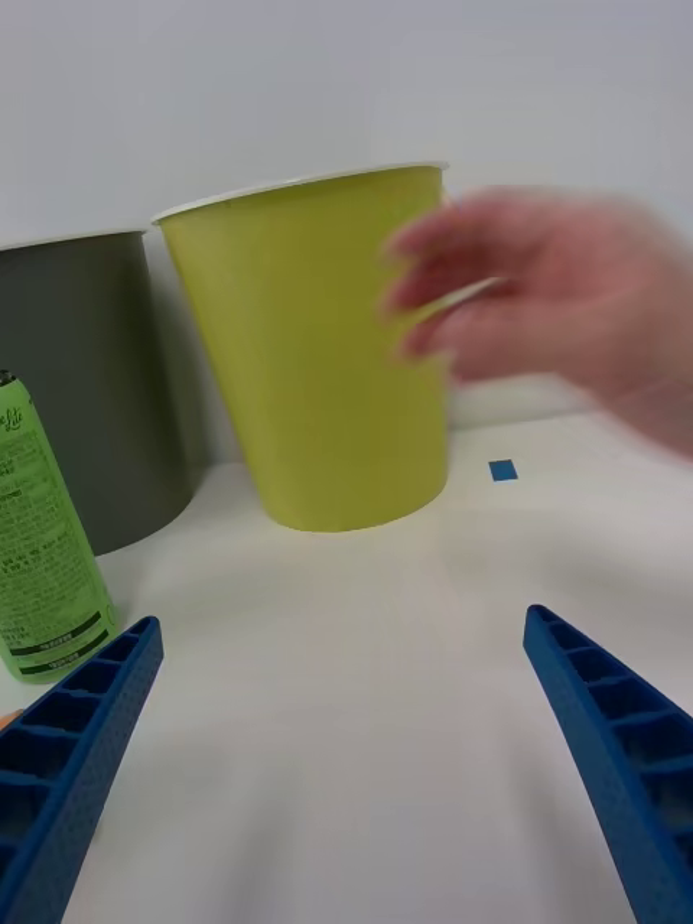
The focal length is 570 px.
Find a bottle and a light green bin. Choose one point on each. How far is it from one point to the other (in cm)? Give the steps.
Bottle: pixel (44, 556), depth ≈ 29.4 cm
Light green bin: pixel (322, 348), depth ≈ 35.7 cm
Difference across the image ≈ 18.8 cm
Depth difference = 35.7 - 29.4 = 6.3 cm
Distance = √(difference across the image² + depth difference²) = √(18.8² + 6.3²) = 19.8 cm
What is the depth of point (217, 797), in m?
0.23
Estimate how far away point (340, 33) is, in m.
0.44
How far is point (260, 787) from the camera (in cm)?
23.2
